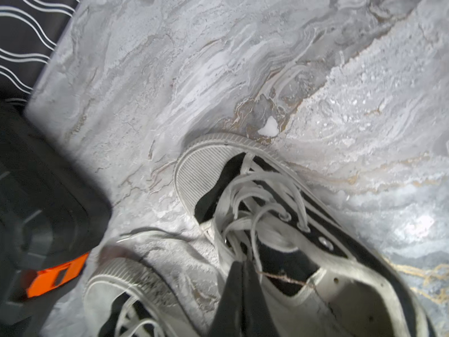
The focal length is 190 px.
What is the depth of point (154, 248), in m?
0.234
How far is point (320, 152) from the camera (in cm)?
18.8
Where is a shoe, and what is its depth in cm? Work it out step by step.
Position in the image: (131, 305)
Endpoints: (82, 297), (175, 297)
Size in pixels = 175 - 82 = 93 px
Physical size ≈ 10.1 cm
Distance = focal length * physical size / size in pixels = 190 * 10.1 / 93 = 20.6 cm
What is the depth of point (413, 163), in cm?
16.9
